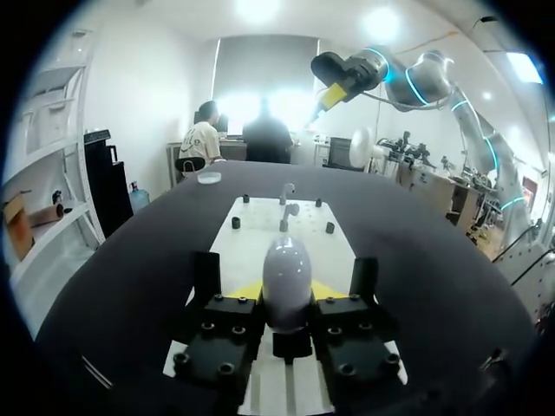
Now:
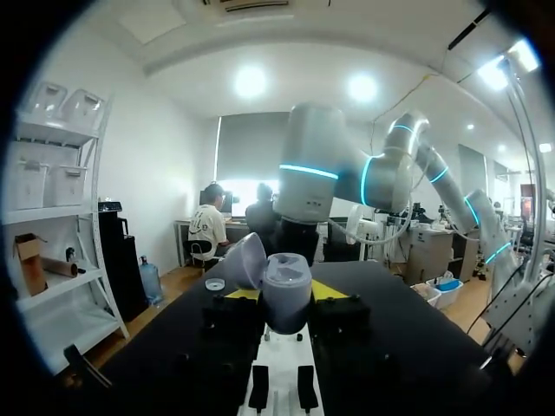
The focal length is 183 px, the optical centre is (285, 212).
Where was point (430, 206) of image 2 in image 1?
[433, 155]
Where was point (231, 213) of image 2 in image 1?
[227, 132]
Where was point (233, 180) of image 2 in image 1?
[231, 99]
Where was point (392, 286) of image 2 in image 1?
[413, 200]
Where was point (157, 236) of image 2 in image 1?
[148, 160]
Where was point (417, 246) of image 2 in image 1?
[418, 186]
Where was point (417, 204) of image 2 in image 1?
[423, 146]
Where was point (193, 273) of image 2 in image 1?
hidden
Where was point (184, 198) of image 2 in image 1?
[177, 120]
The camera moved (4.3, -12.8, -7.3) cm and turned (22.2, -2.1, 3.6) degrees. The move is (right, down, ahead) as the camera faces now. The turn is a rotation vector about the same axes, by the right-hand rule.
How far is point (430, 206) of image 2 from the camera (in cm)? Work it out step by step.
Match in image 1: (433, 155)
Lens distortion: too large to triangulate
Estimated depth ≈ 250.4 cm
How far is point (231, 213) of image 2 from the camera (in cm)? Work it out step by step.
Match in image 1: (227, 132)
Lens distortion: too large to triangulate
Estimated depth ≈ 263.6 cm
